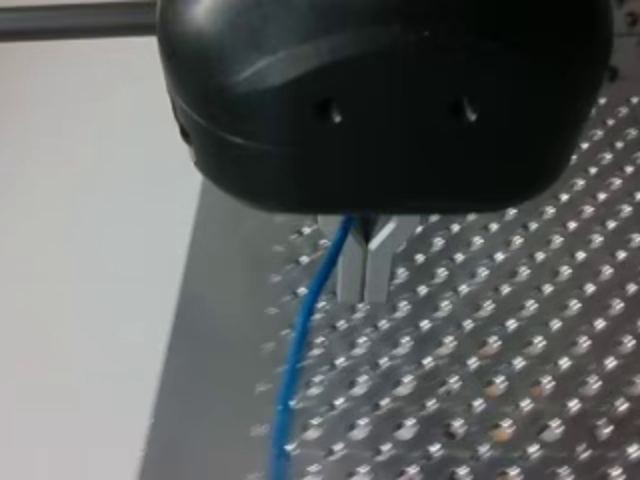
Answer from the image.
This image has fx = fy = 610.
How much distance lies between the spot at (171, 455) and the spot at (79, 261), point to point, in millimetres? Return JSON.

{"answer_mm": 150}

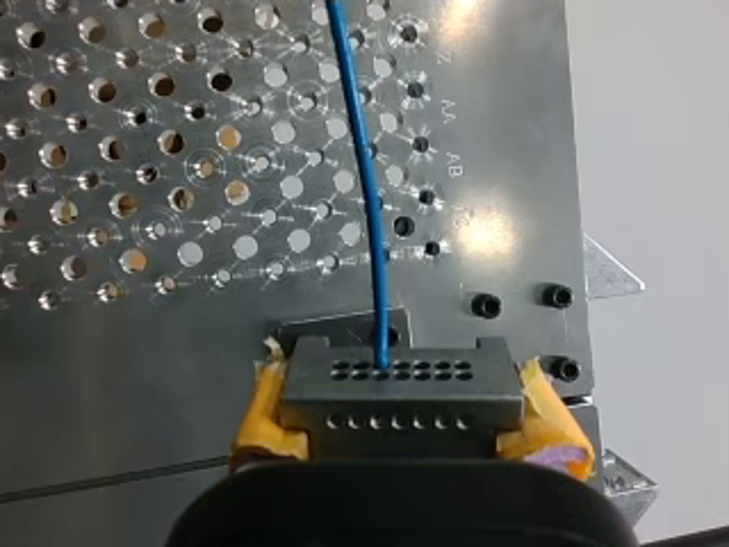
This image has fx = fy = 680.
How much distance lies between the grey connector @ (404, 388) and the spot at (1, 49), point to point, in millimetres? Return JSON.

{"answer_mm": 205}

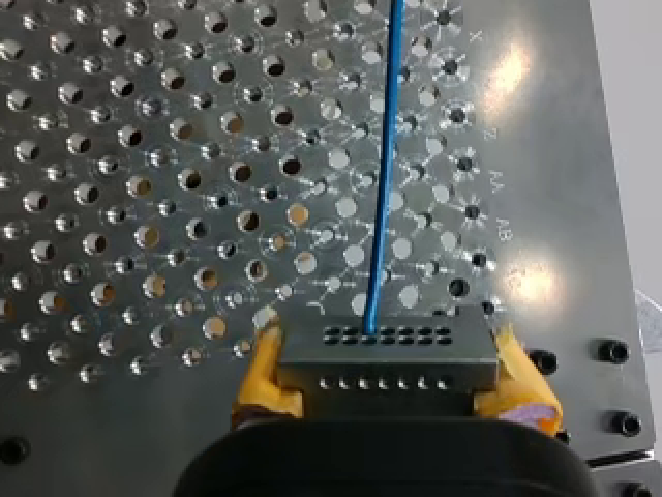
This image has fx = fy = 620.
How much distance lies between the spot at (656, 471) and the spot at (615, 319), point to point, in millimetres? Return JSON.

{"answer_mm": 65}

